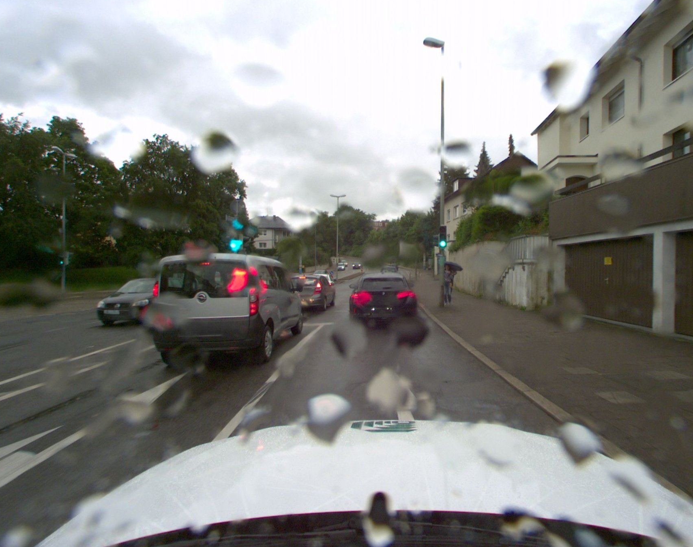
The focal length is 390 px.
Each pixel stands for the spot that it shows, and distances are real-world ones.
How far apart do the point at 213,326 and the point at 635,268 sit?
9.62 m

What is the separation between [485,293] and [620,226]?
8.94 meters

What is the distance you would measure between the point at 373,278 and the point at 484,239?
11.2m

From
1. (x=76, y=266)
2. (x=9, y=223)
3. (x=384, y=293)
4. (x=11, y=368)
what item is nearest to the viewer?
(x=11, y=368)

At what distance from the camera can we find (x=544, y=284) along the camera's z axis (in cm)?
1274

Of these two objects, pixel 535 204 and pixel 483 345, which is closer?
pixel 483 345

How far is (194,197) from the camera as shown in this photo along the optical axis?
49.3 metres

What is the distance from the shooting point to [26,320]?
14.5 metres

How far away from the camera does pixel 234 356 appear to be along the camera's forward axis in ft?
20.4

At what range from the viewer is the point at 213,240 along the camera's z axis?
177ft

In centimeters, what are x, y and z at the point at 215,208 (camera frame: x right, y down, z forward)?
(-1765, -875, 5561)

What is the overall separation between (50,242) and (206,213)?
14759 mm

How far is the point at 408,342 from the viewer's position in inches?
379

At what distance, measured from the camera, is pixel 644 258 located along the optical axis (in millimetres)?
8747

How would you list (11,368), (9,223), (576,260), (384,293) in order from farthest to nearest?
(9,223)
(576,260)
(384,293)
(11,368)

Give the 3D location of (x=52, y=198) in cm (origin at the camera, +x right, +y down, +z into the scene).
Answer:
(-2857, -731, 4119)

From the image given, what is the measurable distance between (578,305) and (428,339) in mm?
5924

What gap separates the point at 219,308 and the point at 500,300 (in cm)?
1261

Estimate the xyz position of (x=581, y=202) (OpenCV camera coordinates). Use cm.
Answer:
(682, -203, 1080)

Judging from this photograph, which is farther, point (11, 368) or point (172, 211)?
point (172, 211)

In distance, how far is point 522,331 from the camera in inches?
350

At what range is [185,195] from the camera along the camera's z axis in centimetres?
4953

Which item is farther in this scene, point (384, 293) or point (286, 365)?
point (384, 293)
